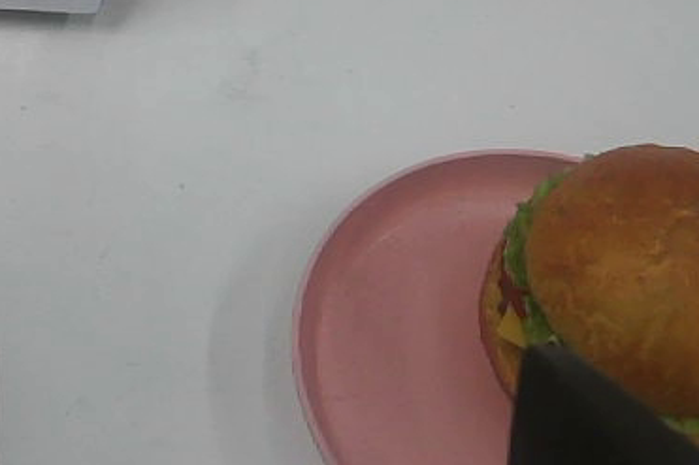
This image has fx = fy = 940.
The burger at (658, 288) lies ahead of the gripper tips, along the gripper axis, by 18 centimeters.
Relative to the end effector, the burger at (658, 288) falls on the right.
